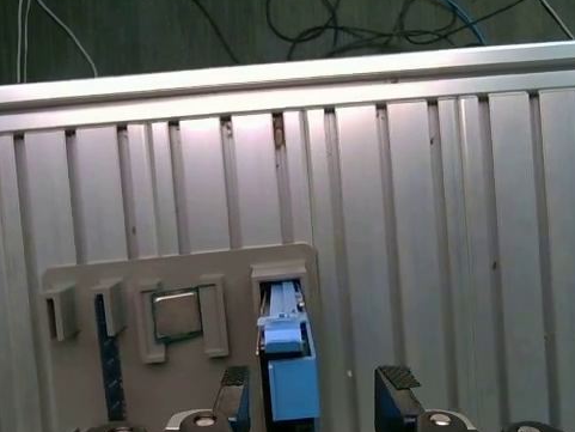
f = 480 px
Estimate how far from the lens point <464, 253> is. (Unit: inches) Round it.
About 15 inches
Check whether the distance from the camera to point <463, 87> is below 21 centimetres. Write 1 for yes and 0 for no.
0
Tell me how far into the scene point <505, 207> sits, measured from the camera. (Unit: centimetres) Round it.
About 37 centimetres
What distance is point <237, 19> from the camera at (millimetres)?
About 1175 millimetres
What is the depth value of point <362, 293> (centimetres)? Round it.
About 37 centimetres
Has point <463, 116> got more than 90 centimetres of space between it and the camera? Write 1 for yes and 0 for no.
0
